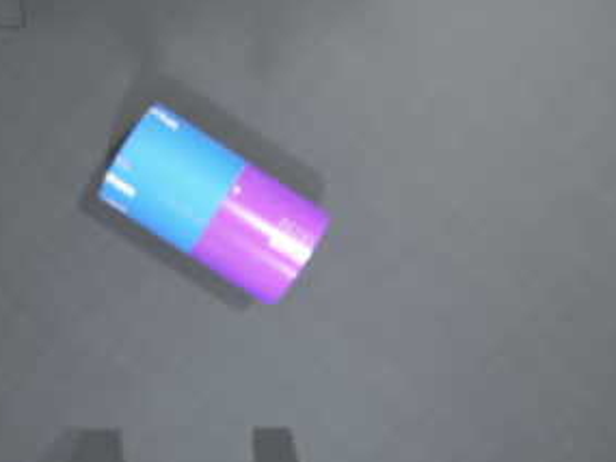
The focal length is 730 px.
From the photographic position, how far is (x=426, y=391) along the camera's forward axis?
0.819ft

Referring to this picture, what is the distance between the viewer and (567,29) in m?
0.236

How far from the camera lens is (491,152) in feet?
0.786

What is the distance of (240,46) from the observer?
231mm

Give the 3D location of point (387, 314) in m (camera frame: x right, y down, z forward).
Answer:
(0.026, 0.028, 0.245)

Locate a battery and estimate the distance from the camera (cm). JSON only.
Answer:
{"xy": [212, 206], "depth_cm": 20.5}

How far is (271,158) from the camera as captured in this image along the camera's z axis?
9.30 inches

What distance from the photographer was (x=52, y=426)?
245 mm

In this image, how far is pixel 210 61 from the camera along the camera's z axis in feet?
0.758

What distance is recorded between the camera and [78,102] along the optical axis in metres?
0.231
